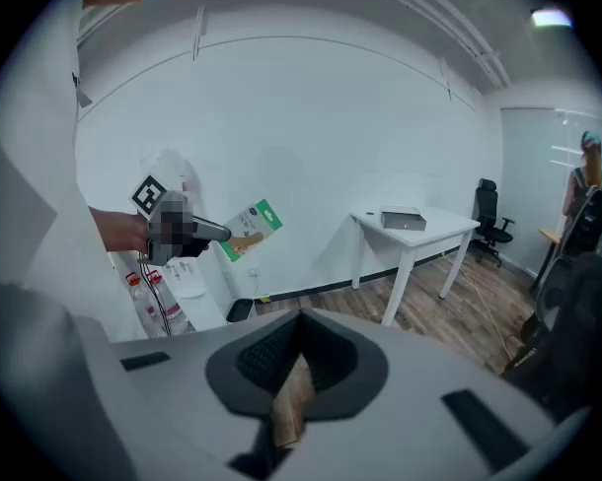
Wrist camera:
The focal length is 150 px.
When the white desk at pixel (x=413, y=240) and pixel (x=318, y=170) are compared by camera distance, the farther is pixel (x=318, y=170).
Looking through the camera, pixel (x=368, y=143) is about 0.869 m away.
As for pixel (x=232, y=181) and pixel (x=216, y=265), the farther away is pixel (x=216, y=265).
